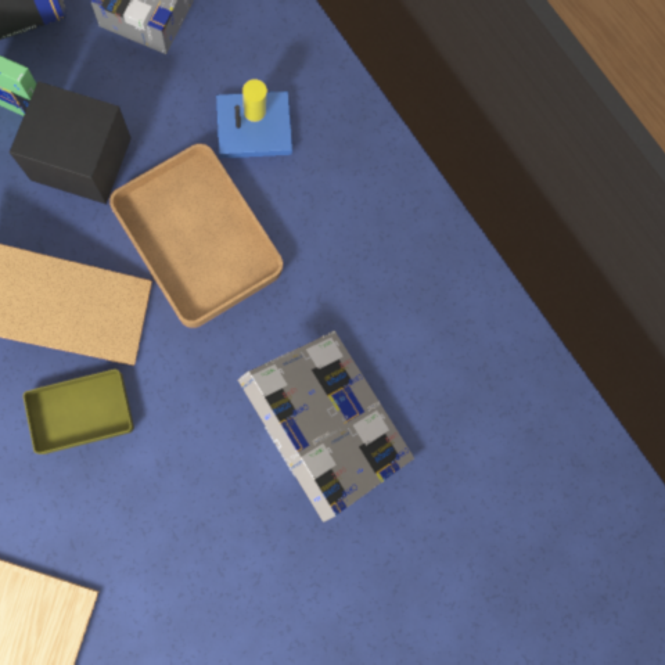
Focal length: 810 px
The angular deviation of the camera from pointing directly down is 12°.
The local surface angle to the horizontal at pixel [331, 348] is 38°.
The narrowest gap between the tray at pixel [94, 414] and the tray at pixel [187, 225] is 8.8 cm.
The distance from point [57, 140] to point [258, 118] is 23.0 cm.
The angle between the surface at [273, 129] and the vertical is 90°.
